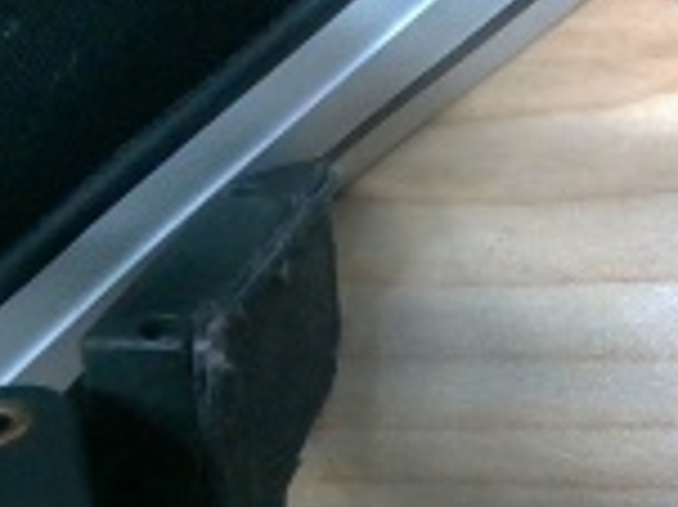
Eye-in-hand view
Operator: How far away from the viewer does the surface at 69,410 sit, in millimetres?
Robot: About 69 millimetres from the camera.
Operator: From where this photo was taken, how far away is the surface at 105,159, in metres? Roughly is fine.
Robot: The camera is 0.09 metres from the surface at 105,159.
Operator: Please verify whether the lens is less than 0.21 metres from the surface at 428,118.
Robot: Yes
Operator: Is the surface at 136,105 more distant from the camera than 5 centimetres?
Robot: Yes
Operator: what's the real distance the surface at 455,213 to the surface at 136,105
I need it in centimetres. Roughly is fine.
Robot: 4 centimetres
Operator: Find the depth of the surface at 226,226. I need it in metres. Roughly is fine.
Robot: Maybe 0.08 metres.
